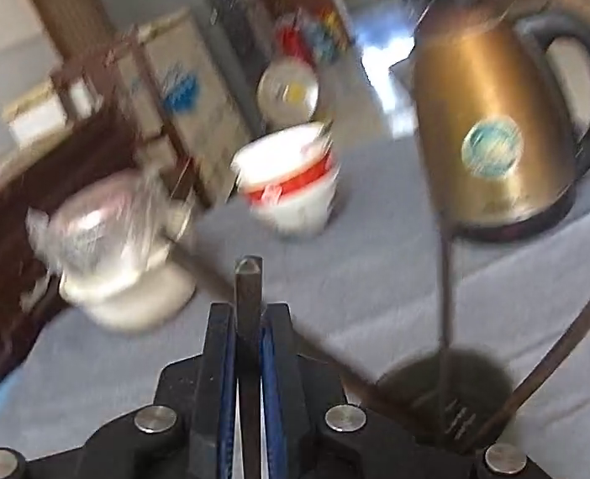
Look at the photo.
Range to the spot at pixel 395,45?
Depth: 3.740 m.
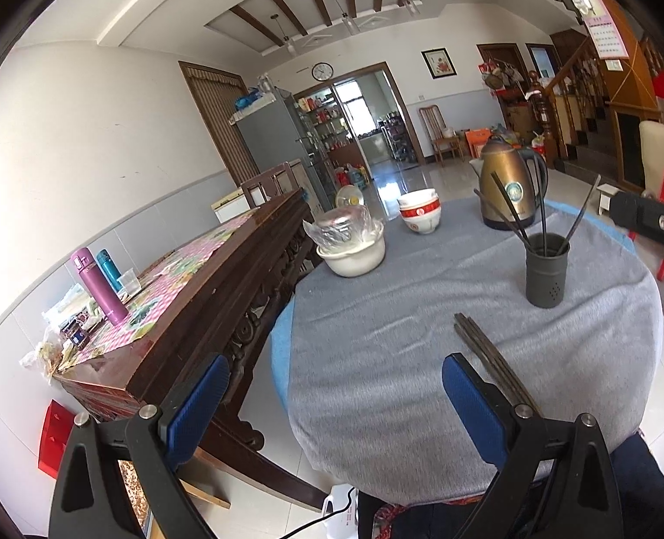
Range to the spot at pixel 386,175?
Depth: 4.524 m.
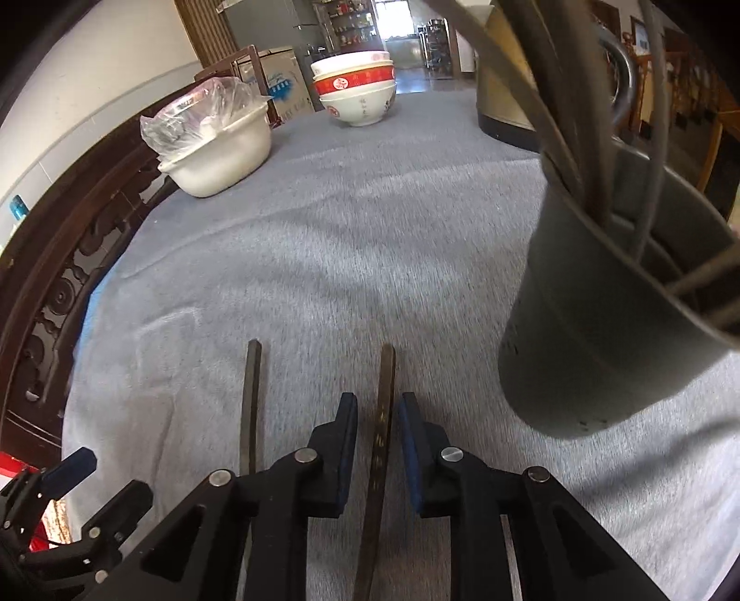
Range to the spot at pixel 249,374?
Depth: 0.148 m.
